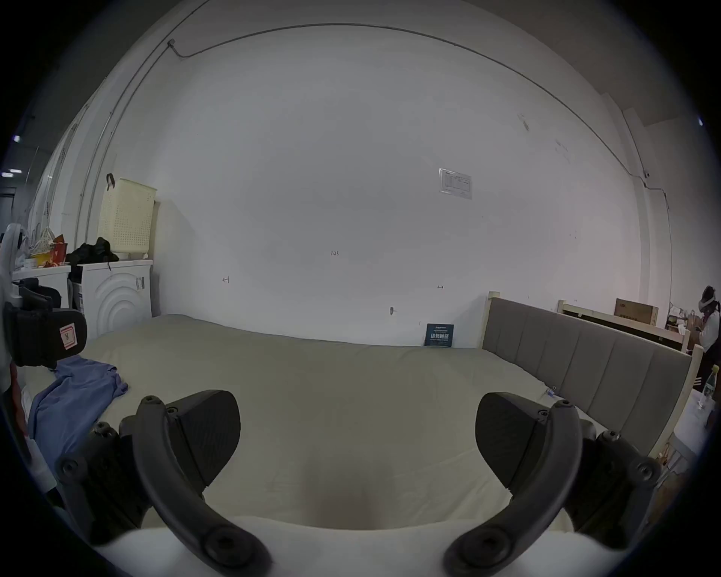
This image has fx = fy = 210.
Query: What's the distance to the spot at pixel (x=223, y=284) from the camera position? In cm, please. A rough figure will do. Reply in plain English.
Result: Looking through the camera, the spot at pixel (x=223, y=284) is about 109 cm away.
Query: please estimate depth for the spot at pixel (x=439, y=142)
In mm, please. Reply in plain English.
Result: The z-distance from the camera to the spot at pixel (x=439, y=142) is 1069 mm.
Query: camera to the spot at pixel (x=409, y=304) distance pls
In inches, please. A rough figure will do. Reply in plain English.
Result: From where the picture was taken, the spot at pixel (x=409, y=304) is about 46 in away.
